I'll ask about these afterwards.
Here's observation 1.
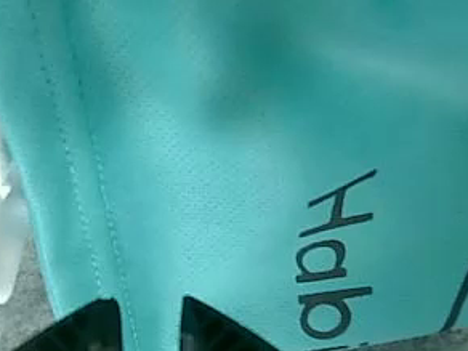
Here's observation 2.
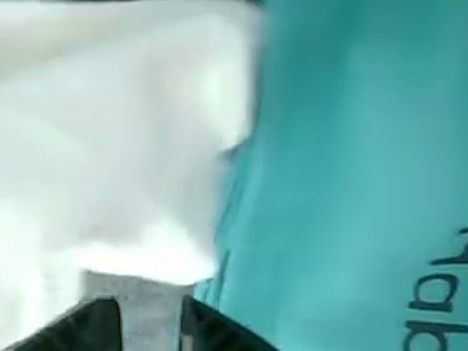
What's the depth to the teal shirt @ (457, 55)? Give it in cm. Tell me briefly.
Around 16.8 cm.

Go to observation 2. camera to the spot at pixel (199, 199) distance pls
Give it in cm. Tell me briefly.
14.4 cm from the camera.

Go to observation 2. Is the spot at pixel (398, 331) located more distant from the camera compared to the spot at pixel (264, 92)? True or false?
true

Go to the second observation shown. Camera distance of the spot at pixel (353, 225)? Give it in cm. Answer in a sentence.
That's 18.4 cm.

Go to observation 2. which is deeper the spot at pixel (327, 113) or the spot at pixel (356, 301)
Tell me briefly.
The spot at pixel (356, 301), by depth.

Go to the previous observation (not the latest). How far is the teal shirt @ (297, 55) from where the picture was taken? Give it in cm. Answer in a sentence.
I'd say 15.1 cm.

